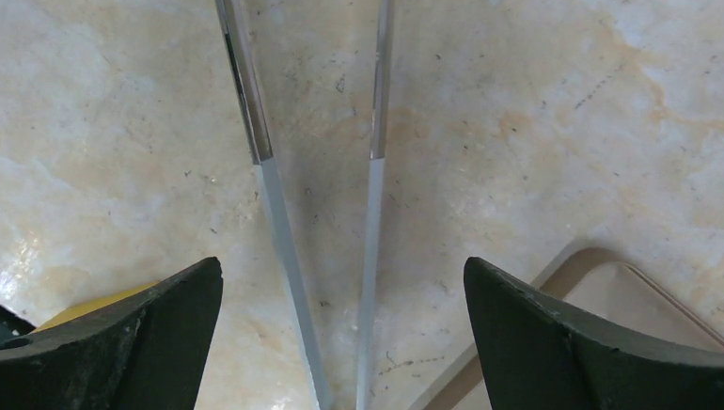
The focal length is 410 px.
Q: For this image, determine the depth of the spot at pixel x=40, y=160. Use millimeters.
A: Roughly 171 mm.
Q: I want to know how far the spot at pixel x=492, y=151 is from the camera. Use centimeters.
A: Close to 17.3 cm.
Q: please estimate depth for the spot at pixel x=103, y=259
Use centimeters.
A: Its depth is about 18.1 cm.
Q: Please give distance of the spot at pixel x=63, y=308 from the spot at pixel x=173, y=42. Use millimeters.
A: Approximately 134 mm.
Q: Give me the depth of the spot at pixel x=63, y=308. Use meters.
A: The depth is 0.186 m.
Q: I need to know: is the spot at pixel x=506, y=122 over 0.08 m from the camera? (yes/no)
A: Yes.
